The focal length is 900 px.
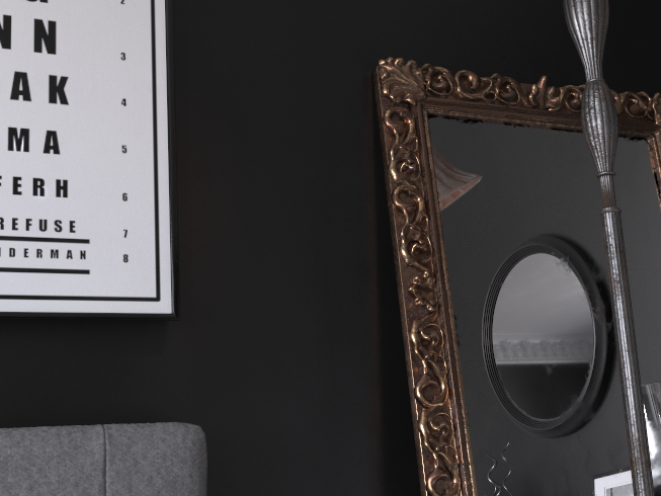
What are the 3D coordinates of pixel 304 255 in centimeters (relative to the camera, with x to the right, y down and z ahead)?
(-6, 2, 212)

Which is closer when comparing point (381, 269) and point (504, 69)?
point (381, 269)

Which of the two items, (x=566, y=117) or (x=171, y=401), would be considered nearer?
(x=171, y=401)

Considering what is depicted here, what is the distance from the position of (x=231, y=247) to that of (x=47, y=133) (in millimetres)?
474

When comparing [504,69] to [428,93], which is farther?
[504,69]

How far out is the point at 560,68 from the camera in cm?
258

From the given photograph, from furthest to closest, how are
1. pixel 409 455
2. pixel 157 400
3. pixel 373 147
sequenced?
1. pixel 373 147
2. pixel 409 455
3. pixel 157 400

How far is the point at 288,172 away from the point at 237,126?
6.5 inches

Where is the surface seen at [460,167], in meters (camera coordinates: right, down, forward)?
(0.33, -0.20, 2.30)

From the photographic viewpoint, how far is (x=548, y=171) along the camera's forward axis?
242cm

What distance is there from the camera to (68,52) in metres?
1.95

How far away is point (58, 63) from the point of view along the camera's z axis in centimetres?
193

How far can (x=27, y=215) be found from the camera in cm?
183

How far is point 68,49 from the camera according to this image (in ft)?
6.40

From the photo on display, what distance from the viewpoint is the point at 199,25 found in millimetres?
2148

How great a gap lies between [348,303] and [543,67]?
938 mm

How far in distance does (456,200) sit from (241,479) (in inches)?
34.1

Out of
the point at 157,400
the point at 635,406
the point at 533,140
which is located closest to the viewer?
the point at 635,406

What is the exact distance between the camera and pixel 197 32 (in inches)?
84.3

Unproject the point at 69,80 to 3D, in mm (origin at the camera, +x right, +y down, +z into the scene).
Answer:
(-566, -363, 1936)

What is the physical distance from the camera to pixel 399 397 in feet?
7.03

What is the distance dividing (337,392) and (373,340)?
0.16m

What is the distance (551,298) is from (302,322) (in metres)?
0.66
